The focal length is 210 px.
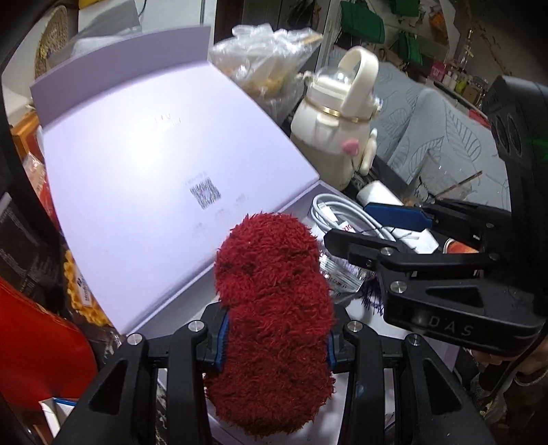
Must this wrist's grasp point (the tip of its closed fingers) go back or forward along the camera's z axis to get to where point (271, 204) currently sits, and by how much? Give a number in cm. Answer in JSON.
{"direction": "forward", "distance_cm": 4.4}

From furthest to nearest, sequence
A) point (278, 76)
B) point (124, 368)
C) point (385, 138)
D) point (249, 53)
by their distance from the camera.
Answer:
point (385, 138) > point (278, 76) > point (249, 53) > point (124, 368)

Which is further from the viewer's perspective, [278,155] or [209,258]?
[278,155]

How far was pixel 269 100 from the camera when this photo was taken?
0.27 meters

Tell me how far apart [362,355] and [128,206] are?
0.16 meters

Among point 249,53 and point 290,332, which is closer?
point 290,332

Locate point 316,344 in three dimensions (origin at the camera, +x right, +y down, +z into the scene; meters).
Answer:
(0.016, 0.043, 0.070)

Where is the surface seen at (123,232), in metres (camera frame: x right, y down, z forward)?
(-0.102, 0.001, 0.117)

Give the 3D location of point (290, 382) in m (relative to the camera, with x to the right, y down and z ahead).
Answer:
(0.006, 0.056, 0.063)

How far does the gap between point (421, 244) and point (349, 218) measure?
0.424 feet

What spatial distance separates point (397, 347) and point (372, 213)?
115 millimetres

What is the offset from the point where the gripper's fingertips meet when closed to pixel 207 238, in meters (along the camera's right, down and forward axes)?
(-0.046, -0.030, 0.013)

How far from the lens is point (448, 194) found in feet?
0.64

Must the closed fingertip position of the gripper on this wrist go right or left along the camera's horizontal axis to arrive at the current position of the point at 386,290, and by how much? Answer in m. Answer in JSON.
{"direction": "right", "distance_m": 0.046}

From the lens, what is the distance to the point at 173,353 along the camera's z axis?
0.06 meters

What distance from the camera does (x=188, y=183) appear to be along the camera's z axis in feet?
0.48

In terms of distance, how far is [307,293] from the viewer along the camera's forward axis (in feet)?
0.26

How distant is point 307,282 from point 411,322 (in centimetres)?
4.7

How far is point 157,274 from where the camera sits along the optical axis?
0.399ft

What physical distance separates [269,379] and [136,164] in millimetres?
165

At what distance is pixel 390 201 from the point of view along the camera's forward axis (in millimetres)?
254

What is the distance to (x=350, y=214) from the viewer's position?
0.547ft

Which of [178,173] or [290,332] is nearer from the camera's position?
[290,332]

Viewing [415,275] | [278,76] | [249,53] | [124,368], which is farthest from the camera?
[278,76]

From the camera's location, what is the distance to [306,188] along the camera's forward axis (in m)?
0.20

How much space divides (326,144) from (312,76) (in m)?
0.08

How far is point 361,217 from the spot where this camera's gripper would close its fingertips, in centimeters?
9.3
